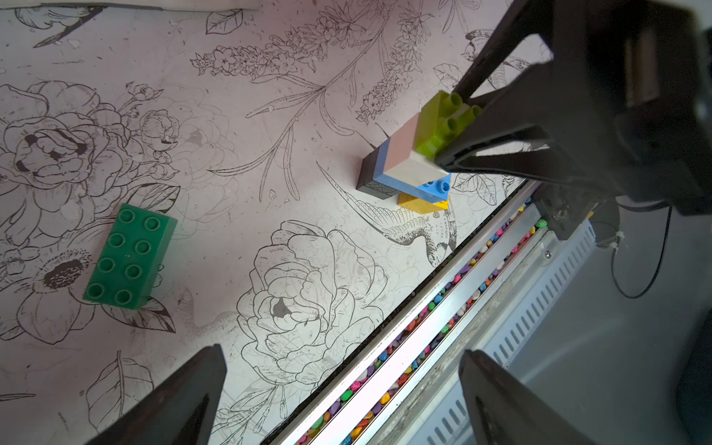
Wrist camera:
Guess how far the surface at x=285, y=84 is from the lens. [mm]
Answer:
About 237 millimeters.
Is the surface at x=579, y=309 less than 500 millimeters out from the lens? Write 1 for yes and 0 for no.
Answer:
1
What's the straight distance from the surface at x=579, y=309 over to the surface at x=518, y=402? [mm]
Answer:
approx 376 millimeters
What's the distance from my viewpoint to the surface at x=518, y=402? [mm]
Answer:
69 millimeters or so.
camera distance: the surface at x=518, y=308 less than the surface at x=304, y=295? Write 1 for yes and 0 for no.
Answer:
0
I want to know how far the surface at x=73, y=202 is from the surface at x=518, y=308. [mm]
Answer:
About 428 millimeters apart.
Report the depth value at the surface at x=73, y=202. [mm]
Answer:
It's 173 millimeters away.
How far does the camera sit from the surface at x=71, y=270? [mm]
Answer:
The depth is 170 millimeters.
